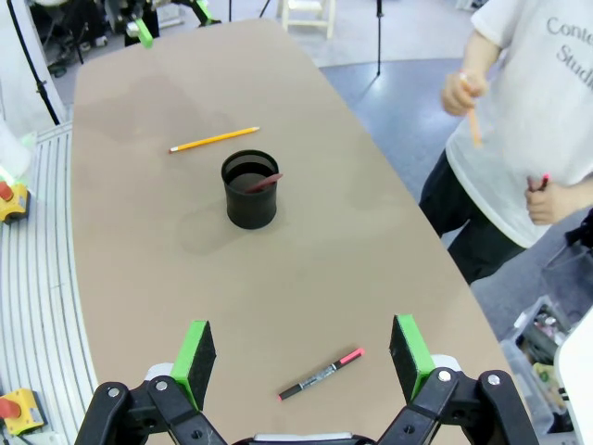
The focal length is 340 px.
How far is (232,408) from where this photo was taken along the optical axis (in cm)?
40.6

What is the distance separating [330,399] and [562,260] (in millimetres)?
2092

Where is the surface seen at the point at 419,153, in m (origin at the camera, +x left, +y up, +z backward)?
(-0.765, 0.504, -1.975)

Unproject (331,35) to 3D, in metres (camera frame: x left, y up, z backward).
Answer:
(-0.298, 1.735, -2.585)

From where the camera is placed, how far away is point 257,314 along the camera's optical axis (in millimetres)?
473

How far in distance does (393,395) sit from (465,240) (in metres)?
0.533

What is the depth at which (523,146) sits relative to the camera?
1.736 ft

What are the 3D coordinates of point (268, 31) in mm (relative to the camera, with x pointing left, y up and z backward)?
(83, 578, -842)

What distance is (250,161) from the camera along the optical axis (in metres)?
0.502

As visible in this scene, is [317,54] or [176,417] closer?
[176,417]

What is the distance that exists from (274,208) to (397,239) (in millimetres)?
212

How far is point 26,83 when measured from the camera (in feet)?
3.426

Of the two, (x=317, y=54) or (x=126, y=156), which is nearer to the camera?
(x=126, y=156)

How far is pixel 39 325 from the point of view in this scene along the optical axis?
53.1cm

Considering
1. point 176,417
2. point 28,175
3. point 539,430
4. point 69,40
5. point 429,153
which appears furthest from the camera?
point 69,40

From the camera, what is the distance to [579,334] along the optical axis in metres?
0.491

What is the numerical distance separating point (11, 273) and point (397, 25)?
11.924 ft

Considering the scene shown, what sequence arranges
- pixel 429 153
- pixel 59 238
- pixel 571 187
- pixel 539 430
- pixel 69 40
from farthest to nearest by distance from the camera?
1. pixel 69 40
2. pixel 429 153
3. pixel 539 430
4. pixel 59 238
5. pixel 571 187

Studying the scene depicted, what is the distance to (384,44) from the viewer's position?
2.630m

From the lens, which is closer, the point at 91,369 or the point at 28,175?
the point at 91,369

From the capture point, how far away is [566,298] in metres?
1.556

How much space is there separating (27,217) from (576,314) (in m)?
2.593

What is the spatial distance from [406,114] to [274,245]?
199.5 cm
